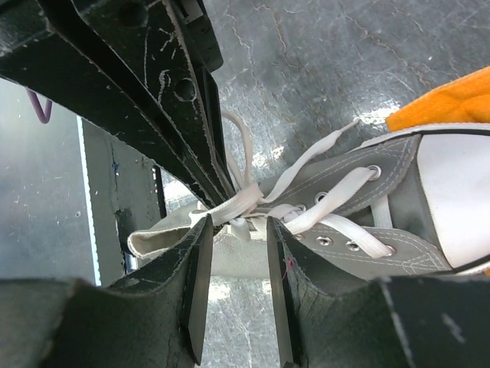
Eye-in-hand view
The shoe sits 6.3 inches from the camera.
